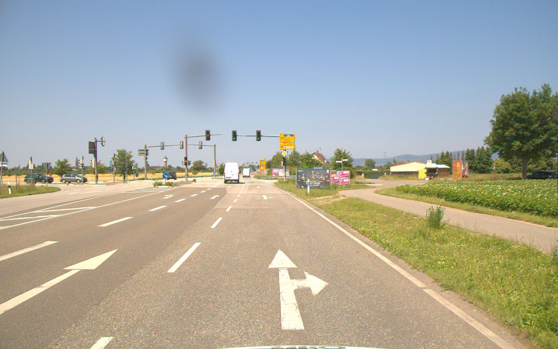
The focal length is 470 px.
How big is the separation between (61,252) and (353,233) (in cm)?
668

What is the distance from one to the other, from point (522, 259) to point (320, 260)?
131 inches

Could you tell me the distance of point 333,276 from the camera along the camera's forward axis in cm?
702

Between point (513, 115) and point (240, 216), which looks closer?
point (240, 216)

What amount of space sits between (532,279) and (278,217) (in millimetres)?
10530

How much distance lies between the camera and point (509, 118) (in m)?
57.2

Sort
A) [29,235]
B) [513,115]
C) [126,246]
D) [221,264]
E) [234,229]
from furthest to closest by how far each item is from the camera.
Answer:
[513,115]
[234,229]
[29,235]
[126,246]
[221,264]

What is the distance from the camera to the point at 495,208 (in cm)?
2191

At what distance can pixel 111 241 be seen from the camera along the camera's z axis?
1034cm

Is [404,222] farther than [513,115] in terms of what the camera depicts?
No

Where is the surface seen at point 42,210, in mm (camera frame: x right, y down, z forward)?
(-9624, 1496, 18727)

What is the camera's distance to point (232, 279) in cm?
684

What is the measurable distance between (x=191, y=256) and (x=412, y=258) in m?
3.97

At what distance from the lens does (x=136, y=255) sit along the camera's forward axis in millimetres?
8699

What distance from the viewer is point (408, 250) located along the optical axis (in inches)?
340

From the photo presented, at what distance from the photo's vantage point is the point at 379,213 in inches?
707

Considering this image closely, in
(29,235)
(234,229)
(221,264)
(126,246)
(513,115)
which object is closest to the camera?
(221,264)

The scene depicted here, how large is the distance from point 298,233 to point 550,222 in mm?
8467

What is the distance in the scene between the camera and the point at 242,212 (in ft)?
61.0

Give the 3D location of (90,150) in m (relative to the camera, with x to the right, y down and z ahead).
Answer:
(-28.29, -2.94, 68.82)

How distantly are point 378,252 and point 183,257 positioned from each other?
3.69m

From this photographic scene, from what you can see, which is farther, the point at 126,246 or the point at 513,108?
the point at 513,108

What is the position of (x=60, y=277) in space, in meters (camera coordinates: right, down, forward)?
(-3.28, 1.47, 6.88)
